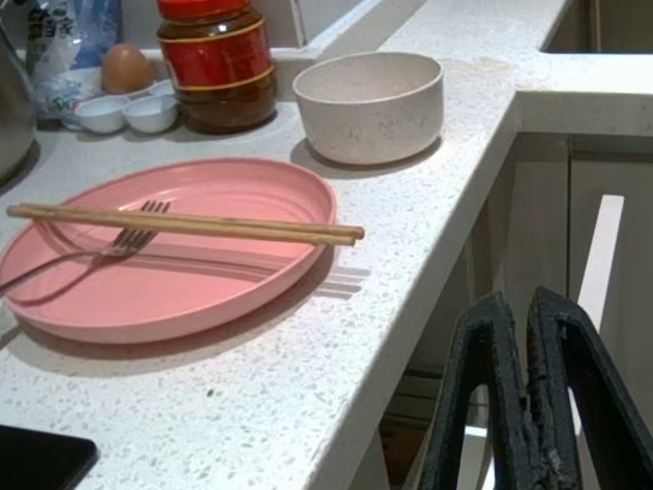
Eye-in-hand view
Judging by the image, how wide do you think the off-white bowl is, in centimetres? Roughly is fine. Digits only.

11

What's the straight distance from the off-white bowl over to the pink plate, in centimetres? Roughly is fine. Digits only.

18

